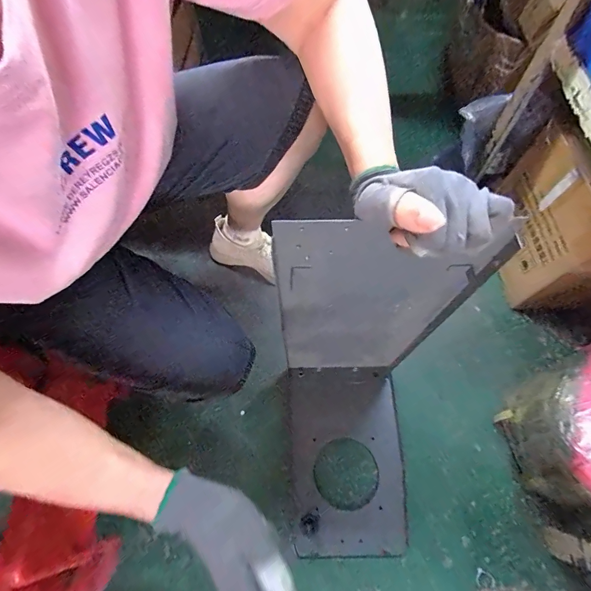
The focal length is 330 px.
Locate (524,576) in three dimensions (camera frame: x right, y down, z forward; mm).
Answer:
(337, 415, 482)

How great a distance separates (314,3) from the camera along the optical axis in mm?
275

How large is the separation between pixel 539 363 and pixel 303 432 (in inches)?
18.55

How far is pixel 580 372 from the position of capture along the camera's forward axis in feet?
1.586

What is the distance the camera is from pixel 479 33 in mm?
776

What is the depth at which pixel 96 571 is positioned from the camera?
476 millimetres

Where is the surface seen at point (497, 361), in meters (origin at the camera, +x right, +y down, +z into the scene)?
(0.402, 0.131, 0.652)

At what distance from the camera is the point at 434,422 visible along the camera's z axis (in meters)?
0.609

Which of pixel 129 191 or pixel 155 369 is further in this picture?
pixel 155 369

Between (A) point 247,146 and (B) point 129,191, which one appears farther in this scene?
(A) point 247,146

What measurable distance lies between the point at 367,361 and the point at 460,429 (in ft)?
0.683

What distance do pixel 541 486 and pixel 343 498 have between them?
318 mm

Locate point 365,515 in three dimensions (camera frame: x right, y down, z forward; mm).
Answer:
(114, 357, 533)

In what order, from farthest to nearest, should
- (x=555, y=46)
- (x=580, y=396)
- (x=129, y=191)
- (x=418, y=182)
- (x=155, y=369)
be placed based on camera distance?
(x=555, y=46) → (x=580, y=396) → (x=155, y=369) → (x=129, y=191) → (x=418, y=182)

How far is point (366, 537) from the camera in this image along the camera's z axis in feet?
1.700

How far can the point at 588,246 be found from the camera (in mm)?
514

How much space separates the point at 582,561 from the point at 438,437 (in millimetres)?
228

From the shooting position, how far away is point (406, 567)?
1.656 feet

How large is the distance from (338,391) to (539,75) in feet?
2.210

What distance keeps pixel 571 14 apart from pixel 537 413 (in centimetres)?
59.5

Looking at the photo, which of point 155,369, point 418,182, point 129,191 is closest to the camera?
point 418,182

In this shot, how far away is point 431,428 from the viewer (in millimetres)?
606

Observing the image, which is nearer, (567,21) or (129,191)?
(129,191)
